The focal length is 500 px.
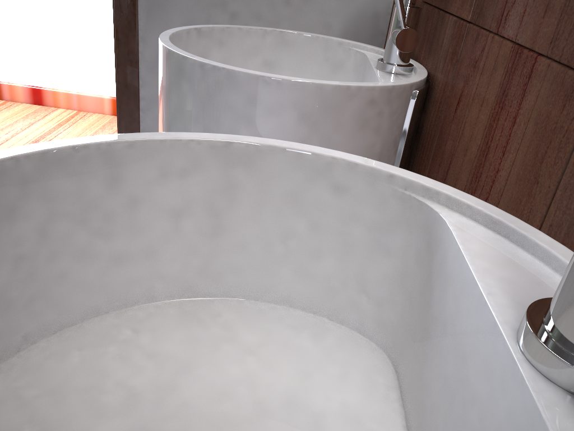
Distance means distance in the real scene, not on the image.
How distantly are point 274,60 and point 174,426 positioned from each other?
0.78 m

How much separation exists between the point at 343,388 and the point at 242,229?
15 cm

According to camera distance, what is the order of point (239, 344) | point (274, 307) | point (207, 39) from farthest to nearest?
point (207, 39) → point (274, 307) → point (239, 344)

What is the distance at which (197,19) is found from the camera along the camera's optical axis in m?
1.21

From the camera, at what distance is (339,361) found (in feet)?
1.34

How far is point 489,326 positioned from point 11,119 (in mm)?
2995

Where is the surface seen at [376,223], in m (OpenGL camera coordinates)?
(0.07, -0.01, -0.39)

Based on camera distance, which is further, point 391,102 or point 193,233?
point 391,102

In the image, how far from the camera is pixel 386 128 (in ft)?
2.21

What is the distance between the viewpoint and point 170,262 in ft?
1.41

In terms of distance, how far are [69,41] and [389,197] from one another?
2915mm

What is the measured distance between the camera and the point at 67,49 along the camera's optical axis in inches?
111

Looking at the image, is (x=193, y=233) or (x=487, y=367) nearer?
(x=487, y=367)

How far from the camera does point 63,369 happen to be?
14.4 inches

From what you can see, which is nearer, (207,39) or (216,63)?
(216,63)

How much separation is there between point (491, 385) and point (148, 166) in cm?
28

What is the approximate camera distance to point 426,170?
70cm

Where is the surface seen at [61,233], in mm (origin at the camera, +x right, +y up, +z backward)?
(-165, -13, -363)

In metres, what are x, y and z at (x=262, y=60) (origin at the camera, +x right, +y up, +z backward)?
(-0.05, 0.30, -0.97)

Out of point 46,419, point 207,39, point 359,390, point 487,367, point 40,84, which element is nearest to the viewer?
point 487,367

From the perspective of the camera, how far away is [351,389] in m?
0.38

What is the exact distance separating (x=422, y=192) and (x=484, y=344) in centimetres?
14

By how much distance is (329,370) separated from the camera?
0.40 m
